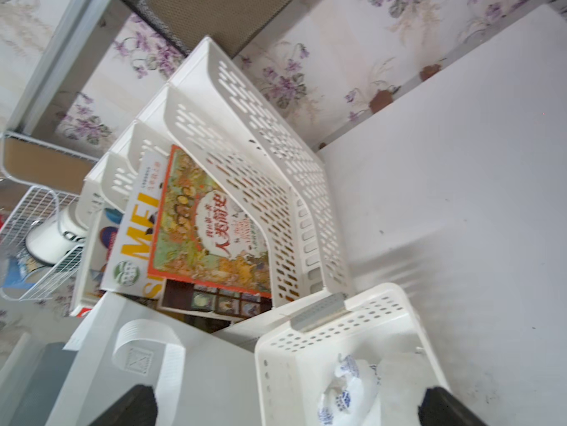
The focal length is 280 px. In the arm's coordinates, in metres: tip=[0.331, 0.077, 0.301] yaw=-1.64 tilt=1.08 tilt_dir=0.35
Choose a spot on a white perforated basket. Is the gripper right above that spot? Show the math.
White perforated basket: at (271, 383)
Spot straight below the gripper: (448, 397)
Offset right in the picture ≈ -0.193 m
Offset up in the picture ≈ 0.014 m
Picture right, in the arm's axes = (cos(yaw), sin(yaw)) = (cos(-1.64), sin(-1.64)) = (-0.069, -0.998)
Picture up, in the arm's axes = (-sin(yaw), cos(yaw)) = (0.998, -0.069)
Move = offset right × picture right + offset up × picture up = -0.193 × (-0.069, -0.998) + 0.014 × (0.998, -0.069) = (0.027, 0.192) m
Goal = tip + move = (0.331, 0.077) + (0.027, 0.192) = (0.358, 0.269) m
Distance to move = √(0.027² + 0.192²) = 0.194 m
Lined up (within 0.02 m)? 0.194 ≥ 0.02, so no
